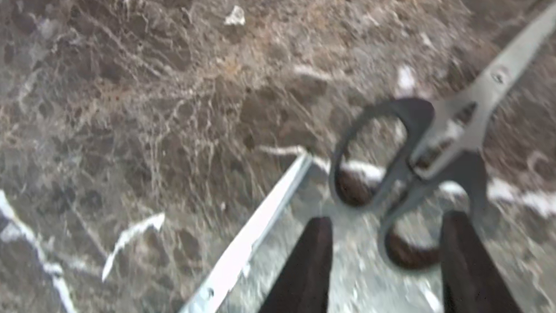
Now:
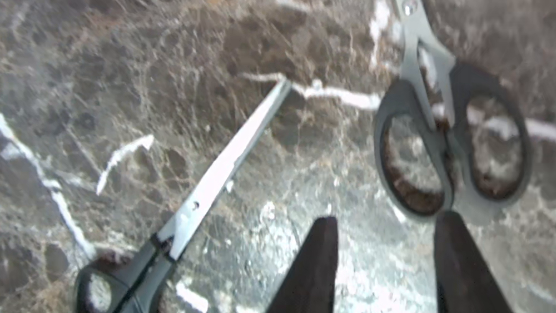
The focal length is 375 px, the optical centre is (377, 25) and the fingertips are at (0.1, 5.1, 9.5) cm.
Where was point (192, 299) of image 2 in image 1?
out of view
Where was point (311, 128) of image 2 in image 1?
[333, 205]
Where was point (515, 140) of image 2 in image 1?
[554, 218]
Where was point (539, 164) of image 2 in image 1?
out of view
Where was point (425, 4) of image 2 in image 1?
[450, 73]
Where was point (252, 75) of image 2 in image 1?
[270, 148]
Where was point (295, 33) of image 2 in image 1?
[315, 103]
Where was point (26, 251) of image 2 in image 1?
out of view
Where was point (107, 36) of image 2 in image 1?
[117, 108]
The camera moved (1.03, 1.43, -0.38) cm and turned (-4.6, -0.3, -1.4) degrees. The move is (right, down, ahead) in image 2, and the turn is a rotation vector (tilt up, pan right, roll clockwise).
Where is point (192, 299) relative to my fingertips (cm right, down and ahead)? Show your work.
Match in image 1: out of view, so can't triangulate
Depth ≈ 17.1 cm
Right of the camera ≈ -8.5 cm
Down from the camera ≈ 11.7 cm
From the fingertips = (right, down, depth) − fingertips = (-8.5, 11.7, 17.1) − (0.1, 5.1, 9.5) = (-8.6, 6.6, 7.6) cm
Is that point where the fingertips would close? no
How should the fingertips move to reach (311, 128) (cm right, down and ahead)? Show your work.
Match in image 1: (333, 205)
Lens distortion: small, but non-square pixels can throw off triangulation
Depth ≈ 16.3 cm
Right of the camera ≈ -2.9 cm
Down from the camera ≈ 4.2 cm
From the fingertips = (right, down, depth) − fingertips = (-2.9, 4.2, 16.3) − (0.1, 5.1, 9.5) = (-3.0, -0.9, 6.8) cm
Is that point where the fingertips would close? no
